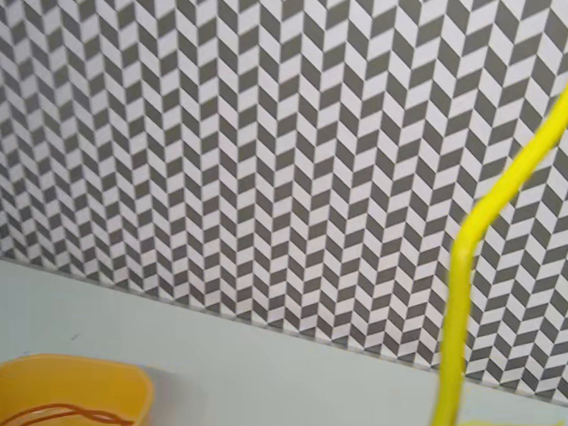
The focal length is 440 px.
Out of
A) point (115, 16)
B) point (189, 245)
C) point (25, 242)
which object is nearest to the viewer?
point (115, 16)

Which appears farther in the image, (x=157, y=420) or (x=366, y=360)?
(x=366, y=360)

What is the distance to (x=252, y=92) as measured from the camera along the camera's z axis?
1.727ft

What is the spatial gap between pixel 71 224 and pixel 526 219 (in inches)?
24.90

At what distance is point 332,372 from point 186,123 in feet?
1.17

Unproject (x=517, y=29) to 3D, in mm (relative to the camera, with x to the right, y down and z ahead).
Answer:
(225, -165, 400)

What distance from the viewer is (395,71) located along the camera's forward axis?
0.46 metres

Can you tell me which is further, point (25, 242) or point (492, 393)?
point (25, 242)

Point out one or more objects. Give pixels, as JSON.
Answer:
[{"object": "yellow cable", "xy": [457, 314]}]

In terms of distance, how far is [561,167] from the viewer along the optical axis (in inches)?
16.69

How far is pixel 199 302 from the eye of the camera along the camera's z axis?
26.58 inches

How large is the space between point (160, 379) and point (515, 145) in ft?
1.65

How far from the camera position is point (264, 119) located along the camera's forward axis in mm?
533

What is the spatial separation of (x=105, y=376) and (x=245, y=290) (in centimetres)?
20.3

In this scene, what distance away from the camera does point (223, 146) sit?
1.857 feet

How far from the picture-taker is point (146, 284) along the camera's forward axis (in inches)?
27.58

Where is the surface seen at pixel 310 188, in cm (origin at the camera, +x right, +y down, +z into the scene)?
(3.9, -2.6, 54.2)

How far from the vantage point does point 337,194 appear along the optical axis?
1.743ft
